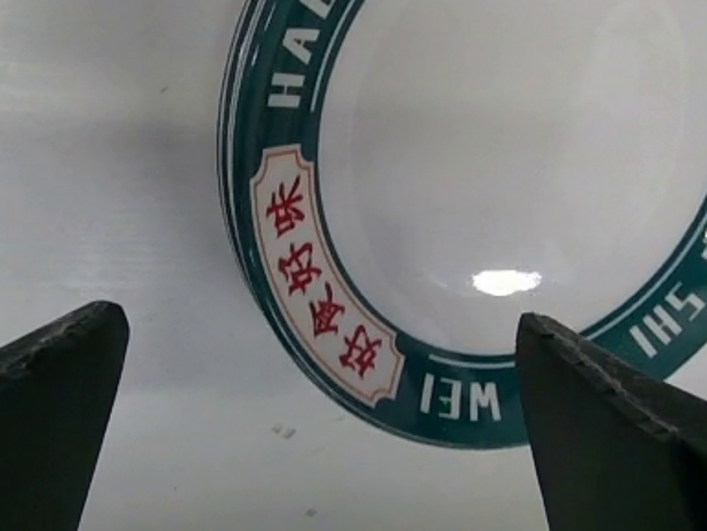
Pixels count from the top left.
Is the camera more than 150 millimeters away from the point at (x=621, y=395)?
No.
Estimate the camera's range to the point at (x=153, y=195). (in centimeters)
~21.0 centimeters.
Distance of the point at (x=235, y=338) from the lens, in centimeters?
~23.7 centimeters.
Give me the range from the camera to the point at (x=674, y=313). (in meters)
~0.259 meters.
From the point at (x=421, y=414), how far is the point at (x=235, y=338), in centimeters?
~6.5 centimeters.
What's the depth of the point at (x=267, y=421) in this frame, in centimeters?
~25.3 centimeters.
